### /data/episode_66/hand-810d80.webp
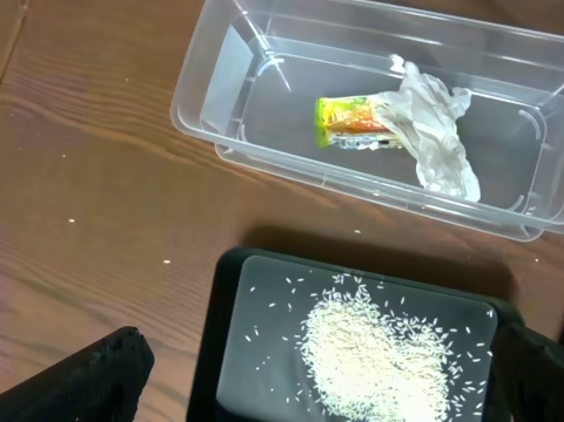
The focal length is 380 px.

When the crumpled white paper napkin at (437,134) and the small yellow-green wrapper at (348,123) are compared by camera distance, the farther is the small yellow-green wrapper.
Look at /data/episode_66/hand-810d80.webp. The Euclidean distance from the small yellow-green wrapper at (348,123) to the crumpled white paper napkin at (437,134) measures 8 centimeters.
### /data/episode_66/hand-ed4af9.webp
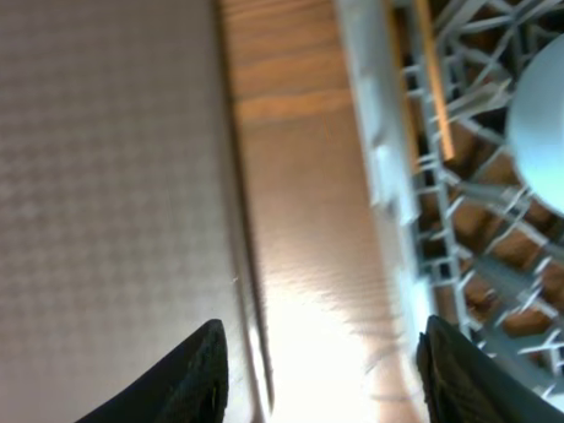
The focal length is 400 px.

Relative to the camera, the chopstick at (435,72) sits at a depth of 25 centimeters.
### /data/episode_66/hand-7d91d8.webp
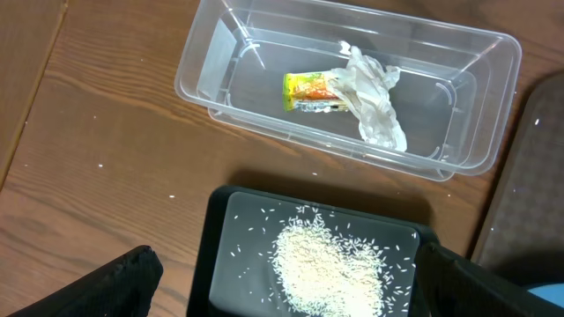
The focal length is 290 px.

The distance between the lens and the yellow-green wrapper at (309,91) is 36 centimeters.
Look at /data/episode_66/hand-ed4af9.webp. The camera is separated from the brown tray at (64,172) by 32 centimeters.
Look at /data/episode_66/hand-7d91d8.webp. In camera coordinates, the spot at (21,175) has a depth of 47 centimeters.
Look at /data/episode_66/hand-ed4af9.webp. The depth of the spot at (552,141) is 19 centimeters.
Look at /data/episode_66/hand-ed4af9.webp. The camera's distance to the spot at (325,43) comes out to 28 centimeters.
